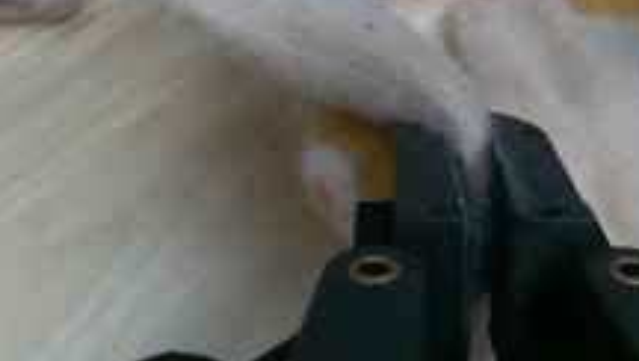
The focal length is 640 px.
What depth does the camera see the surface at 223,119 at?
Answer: The surface at 223,119 has a depth from the camera of 0.208 m.
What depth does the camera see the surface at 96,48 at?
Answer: The surface at 96,48 has a depth from the camera of 0.220 m.
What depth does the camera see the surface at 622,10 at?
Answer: The surface at 622,10 has a depth from the camera of 0.211 m.
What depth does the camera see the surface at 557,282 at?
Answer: The surface at 557,282 has a depth from the camera of 0.077 m.
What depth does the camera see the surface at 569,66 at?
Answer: The surface at 569,66 has a depth from the camera of 0.194 m.
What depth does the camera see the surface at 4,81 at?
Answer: The surface at 4,81 has a depth from the camera of 0.214 m.
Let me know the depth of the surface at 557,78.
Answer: The distance between the lens and the surface at 557,78 is 0.192 m.
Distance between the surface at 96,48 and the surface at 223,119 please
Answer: A straight line from the surface at 96,48 to the surface at 223,119 would be 0.051 m long.
